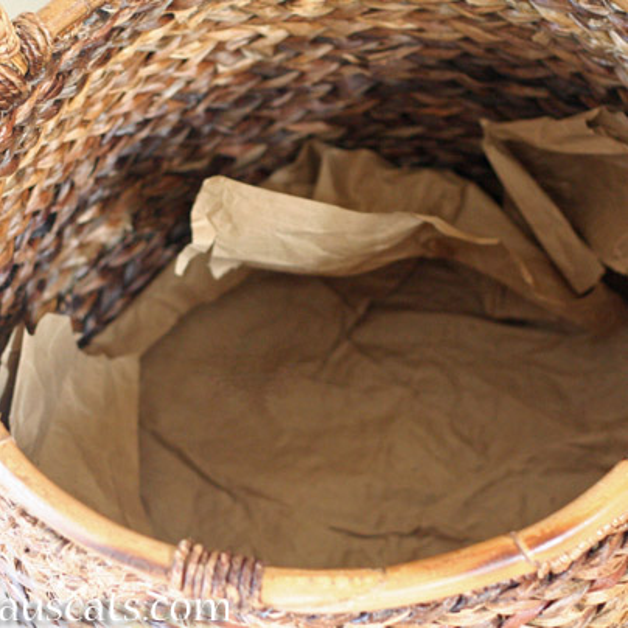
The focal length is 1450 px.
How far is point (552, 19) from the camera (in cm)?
115.0
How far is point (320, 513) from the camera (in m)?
1.29
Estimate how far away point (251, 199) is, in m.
1.24
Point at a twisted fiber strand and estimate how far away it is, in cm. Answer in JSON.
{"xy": [215, 575], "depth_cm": 89.7}
